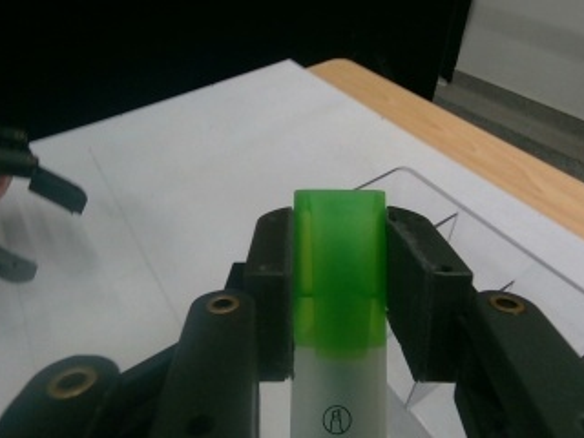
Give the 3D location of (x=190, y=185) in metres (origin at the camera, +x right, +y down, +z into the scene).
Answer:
(-0.098, -0.033, 0.388)

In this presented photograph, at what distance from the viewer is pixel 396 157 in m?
0.406

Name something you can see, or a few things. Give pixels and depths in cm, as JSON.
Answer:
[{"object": "translucent green cap", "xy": [338, 265], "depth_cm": 8.0}]

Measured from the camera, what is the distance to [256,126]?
0.458 m

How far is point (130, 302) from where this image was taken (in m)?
0.297

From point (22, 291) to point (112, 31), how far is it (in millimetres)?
795

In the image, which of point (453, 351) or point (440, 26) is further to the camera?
point (440, 26)

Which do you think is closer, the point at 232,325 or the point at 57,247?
the point at 232,325

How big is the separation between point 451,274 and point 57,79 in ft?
3.407

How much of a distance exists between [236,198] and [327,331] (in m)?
0.305

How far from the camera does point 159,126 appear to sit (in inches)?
18.36

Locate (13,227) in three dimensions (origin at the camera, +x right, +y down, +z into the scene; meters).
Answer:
(-0.246, 0.007, 0.356)

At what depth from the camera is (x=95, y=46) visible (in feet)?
2.962

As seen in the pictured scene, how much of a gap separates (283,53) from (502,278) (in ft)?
4.008

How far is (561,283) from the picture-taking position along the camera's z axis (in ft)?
0.589

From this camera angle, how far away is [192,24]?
3.358 ft

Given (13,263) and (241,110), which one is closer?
(13,263)

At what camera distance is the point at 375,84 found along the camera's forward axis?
1.834 feet
